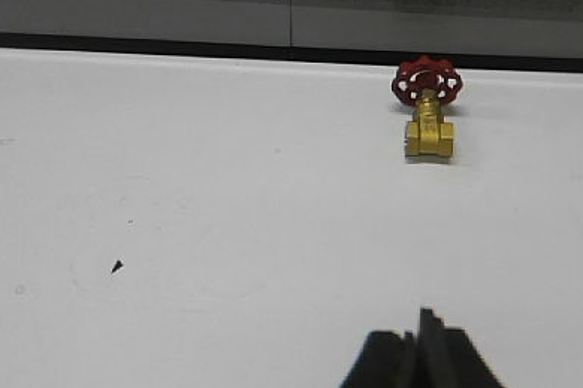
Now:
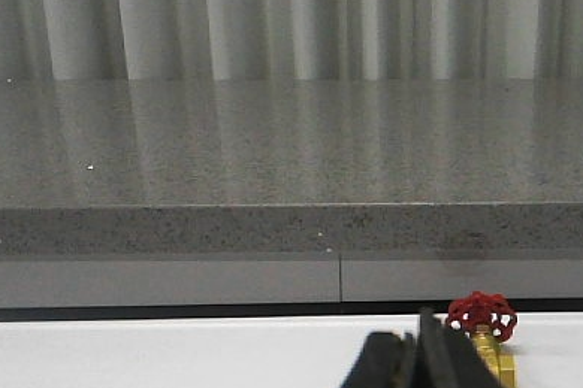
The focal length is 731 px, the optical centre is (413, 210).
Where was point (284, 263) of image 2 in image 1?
[231, 5]
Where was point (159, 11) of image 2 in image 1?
out of view
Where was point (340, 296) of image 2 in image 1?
[289, 41]
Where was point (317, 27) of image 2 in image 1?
out of view
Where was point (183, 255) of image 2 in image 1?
out of view
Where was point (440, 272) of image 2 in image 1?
[391, 24]
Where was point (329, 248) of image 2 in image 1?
out of view
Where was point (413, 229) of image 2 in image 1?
out of view
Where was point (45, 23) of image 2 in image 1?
out of view
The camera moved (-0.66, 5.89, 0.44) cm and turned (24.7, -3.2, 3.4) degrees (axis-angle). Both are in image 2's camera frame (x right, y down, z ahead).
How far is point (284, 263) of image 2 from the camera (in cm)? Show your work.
Same point in image 1: (231, 5)
Lens distortion: small
With the camera's turn undone = (231, 5) rotated by (-24.7, 3.2, -3.4) degrees = (276, 336)
Parallax in y = 336 − 263 = 73 px
Pixels from centre = 336 − 210 = 126 px
Depth = (focal length × move down − pixels from centre × move ahead) ÷ parallax = (731 × 5.89 − 126 × 0.44) ÷ 73 = (4305.59 − 55.44) ÷ 73 = 4250.15 ÷ 73 = 58.2 cm
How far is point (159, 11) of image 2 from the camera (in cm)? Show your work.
Same point in image 1: out of view, so can't triangulate
Depth ≈ 106.6 cm
